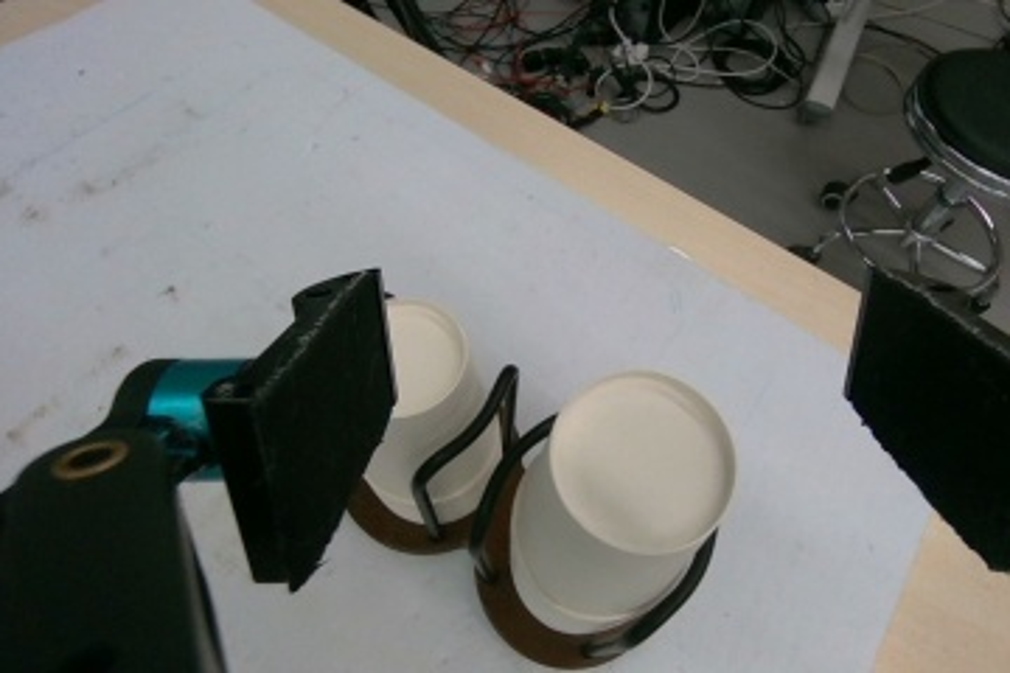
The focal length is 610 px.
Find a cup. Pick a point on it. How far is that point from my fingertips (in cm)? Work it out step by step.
Where the fingertips would meet: pixel (620, 371), depth ≈ 11.2 cm
Cup: pixel (627, 480), depth ≈ 16.6 cm
Ahead = object depth − fingertip depth = 16.6 − 11.2 = 5.4 cm
Right of the fingertips ≈ 0.6 cm
Down from the fingertips ≈ 3.3 cm
Straight-line distance = √(ahead² + right² + down²) = √(5.4² + 0.6² + 3.3²) = 6.4 cm
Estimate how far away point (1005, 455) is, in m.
0.075
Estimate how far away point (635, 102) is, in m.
1.496
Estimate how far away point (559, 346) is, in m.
0.415
